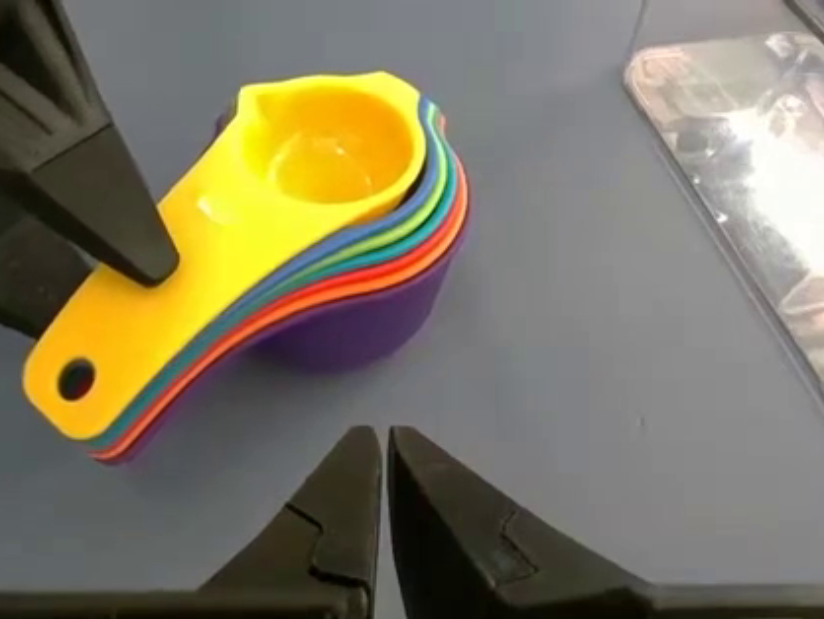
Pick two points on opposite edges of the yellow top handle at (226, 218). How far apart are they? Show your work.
Real size ≈ 14.0 cm
Endpoints: (23, 374), (405, 82)
Apparent size = √((405 - 23)² + (374 - 82)²) = 481 px
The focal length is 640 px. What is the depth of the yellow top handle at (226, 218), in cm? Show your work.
Depth = focal length × real size / apparent size = 640 × 14.0 / 481 = 18.6 cm
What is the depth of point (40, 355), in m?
0.164
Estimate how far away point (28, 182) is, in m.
0.139
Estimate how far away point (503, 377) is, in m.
0.227
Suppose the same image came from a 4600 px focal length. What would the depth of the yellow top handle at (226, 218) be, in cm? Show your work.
Depth = focal length × real size / apparent size = 4600 × 14.0 / 481 = 133.9 cm
